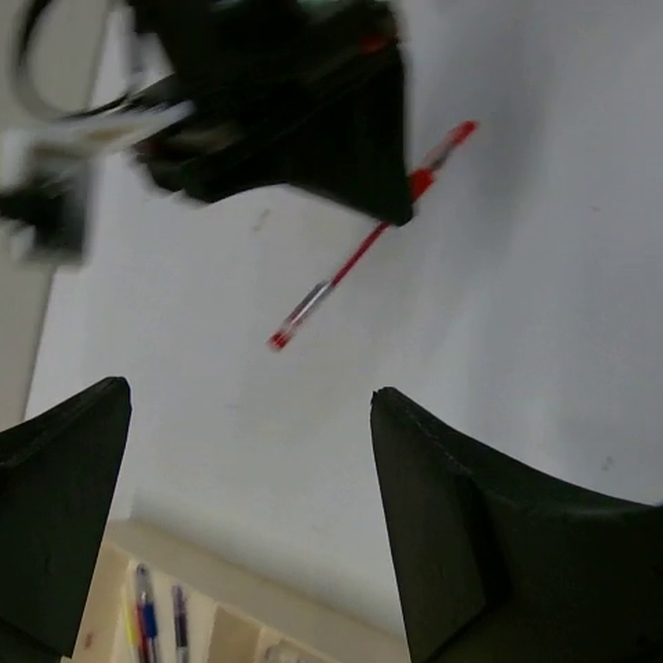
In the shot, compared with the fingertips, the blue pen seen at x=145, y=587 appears lower.
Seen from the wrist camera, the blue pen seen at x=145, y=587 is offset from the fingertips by 112 mm to the left.
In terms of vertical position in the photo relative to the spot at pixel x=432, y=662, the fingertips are further up.
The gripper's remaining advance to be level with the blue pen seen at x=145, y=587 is 58 mm.
